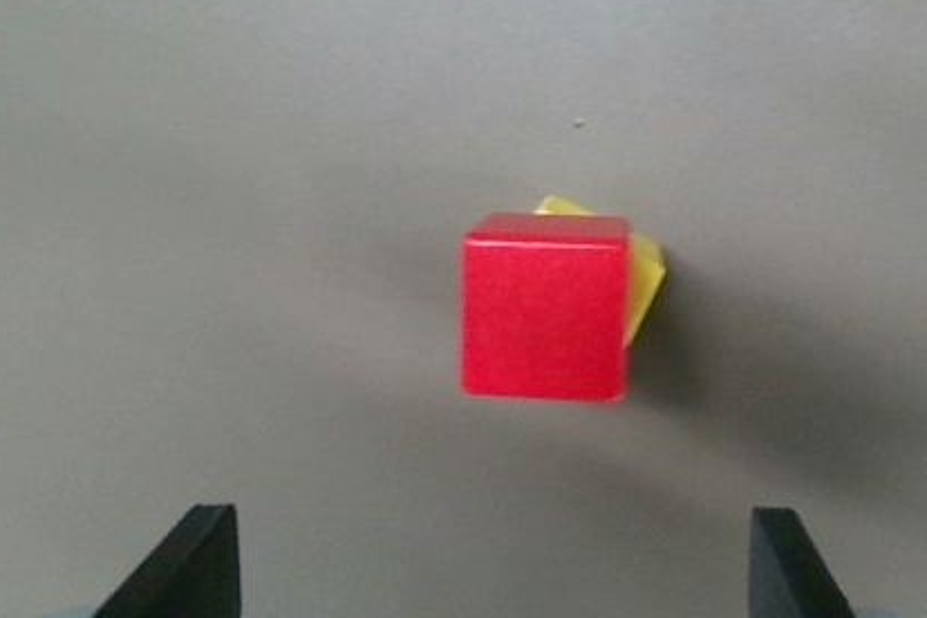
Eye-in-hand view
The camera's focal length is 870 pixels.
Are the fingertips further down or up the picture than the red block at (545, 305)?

The fingertips are further down in the picture.

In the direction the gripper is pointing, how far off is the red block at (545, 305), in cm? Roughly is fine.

About 9 cm, forward only.

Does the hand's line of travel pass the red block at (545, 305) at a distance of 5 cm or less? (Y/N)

Y

